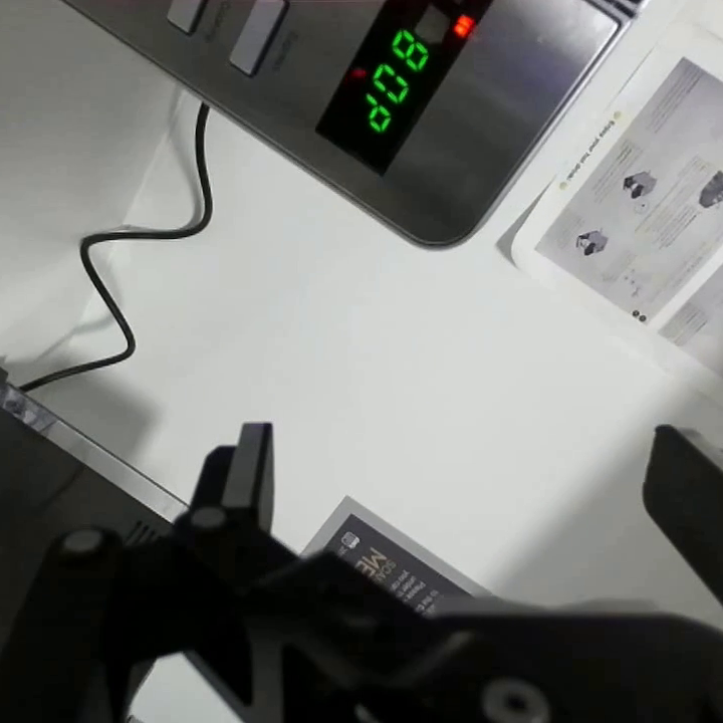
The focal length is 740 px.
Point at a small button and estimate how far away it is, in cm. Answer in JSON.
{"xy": [244, 53], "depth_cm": 21.0}
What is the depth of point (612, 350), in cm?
62.4
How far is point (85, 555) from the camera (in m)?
0.102
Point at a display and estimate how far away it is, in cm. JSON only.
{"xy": [418, 33], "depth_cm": 19.4}
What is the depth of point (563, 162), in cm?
56.9
